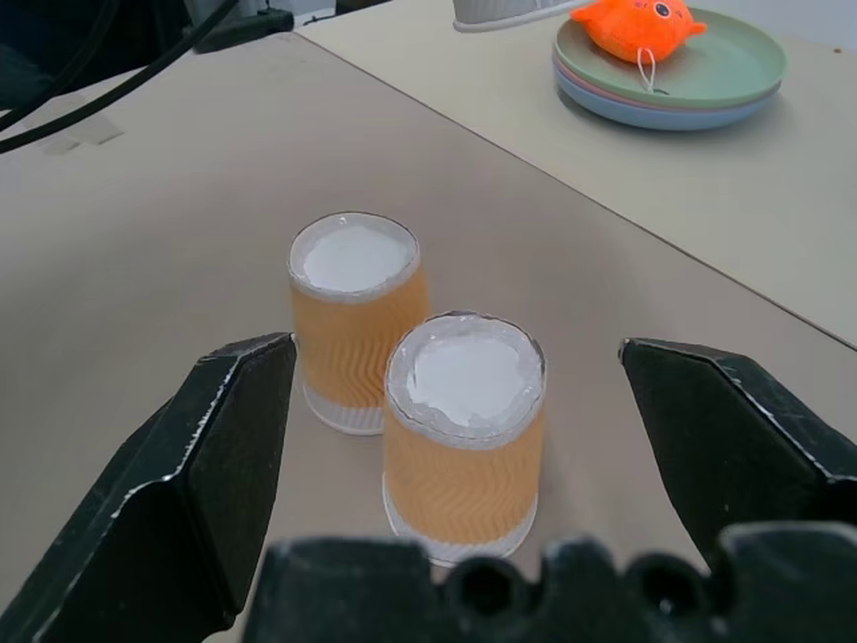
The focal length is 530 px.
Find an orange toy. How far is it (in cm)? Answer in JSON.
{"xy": [634, 26], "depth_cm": 44.7}
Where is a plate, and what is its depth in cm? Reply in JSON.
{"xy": [678, 78], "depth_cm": 45.7}
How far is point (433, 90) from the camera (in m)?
0.499
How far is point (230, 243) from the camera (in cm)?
34.6
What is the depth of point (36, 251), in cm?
34.5
